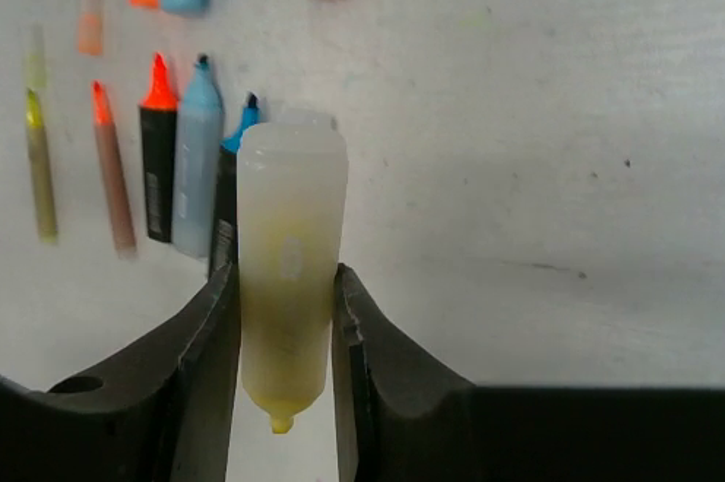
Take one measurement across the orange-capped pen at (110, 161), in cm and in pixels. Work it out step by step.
True size ≈ 10.4 cm
Opposite edges: (96, 80), (127, 254)
Size in the image = √((127 − 96)² + (254 − 80)²) = 177 px
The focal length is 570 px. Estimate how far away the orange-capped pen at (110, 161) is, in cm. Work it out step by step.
Distance from the camera = focal length × true size ÷ size in the image = 570 × 10.4 ÷ 177 = 33.5 cm
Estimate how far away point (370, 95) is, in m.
0.24
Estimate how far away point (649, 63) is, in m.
0.18
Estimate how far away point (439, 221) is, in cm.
22.7
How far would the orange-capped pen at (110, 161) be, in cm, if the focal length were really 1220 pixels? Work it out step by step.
Distance from the camera = focal length × true size ÷ size in the image = 1220 × 10.4 ÷ 177 = 71.7 cm
